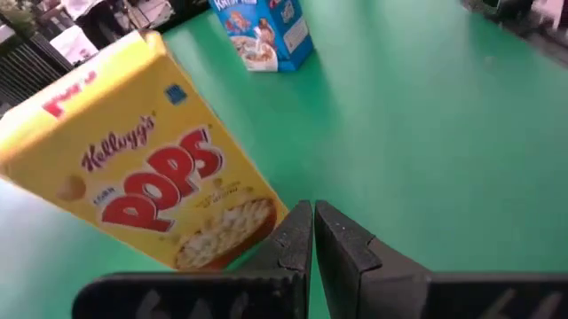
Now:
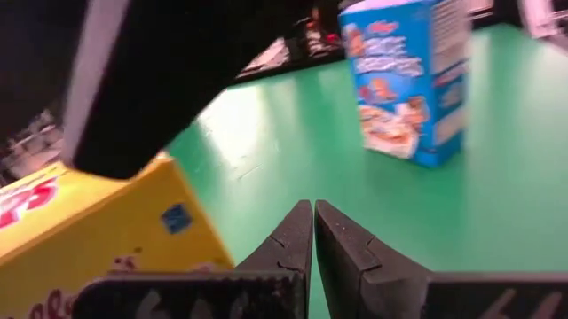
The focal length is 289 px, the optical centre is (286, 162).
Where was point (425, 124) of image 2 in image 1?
[275, 39]
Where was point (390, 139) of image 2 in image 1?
[261, 59]
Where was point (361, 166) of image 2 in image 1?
[248, 86]
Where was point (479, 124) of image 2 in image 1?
[328, 31]
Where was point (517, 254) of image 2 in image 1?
[340, 109]
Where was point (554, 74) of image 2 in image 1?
out of view
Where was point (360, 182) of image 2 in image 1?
[248, 98]
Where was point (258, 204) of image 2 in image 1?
hidden
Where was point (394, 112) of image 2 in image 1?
[254, 36]
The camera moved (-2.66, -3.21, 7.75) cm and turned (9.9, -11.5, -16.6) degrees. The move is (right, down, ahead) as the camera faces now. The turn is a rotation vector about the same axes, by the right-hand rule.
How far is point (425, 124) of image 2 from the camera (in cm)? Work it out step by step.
Match in image 1: (275, 39)
Lens distortion: small
Corrected for the turn = (275, 39) rotated by (-9.9, 11.5, 16.6) degrees = (359, 102)
Shift in x = 359 - 425 = -66 px
Pixels from centre = 359 - 286 = 73 px
Depth = (focal length * move right - pixels from centre * move ahead) / shift = (289 * (-2.66) - 73 * 7.75) / (-66) = (-768.74 - 565.75) / (-66) = -1334.49 / (-66) = 20.2 cm
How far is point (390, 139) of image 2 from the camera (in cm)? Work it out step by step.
Match in image 1: (261, 59)
Lens distortion: small
Corrected for the turn = (261, 59) rotated by (-9.9, 11.5, 16.6) degrees = (341, 117)
Shift in x = 341 - 390 = -49 px
Pixels from centre = 341 - 286 = 55 px
Depth = (focal length * move right - pixels from centre * move ahead) / shift = (289 * (-2.66) - 55 * 7.75) / (-49) = (-768.74 - 426.25) / (-49) = -1194.99 / (-49) = 24.4 cm
